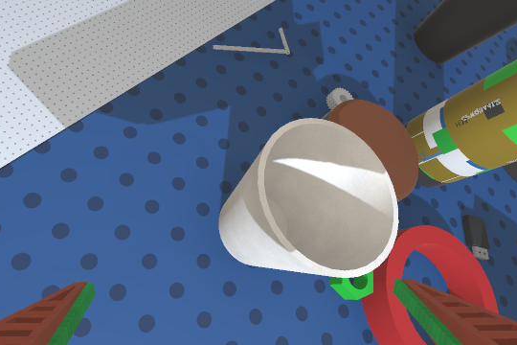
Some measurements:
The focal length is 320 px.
> For the hex key, what's the left/right correction for the gripper? Answer in a sentence.
Measured sideways from the fingers, the position of the hex key is 28 mm to the right.
> Should the TCP slide left or right to align with the cup at column 465, row 26? Answer in a sentence.
To grasp the cup at column 465, row 26, the jaws have to slide right.
> Along the line the hand is pointing, how far ahead of the fingertips does the plug lie? Answer in a sentence.
In the gripper's forward direction, the gap from the tips to the plug measures 154 mm.
